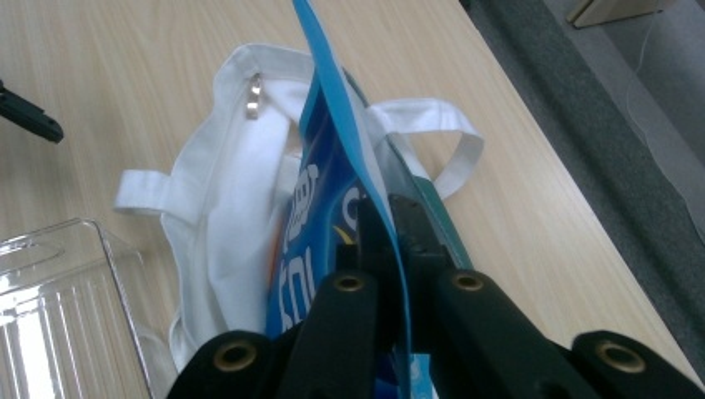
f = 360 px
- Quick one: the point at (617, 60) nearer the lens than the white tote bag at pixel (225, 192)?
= no
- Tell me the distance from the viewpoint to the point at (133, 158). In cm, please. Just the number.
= 30.9
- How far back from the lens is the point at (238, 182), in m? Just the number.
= 0.247
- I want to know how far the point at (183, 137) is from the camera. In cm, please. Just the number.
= 32.3
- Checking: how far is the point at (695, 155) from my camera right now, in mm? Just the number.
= 1226
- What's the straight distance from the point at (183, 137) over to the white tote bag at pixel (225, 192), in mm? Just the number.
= 112
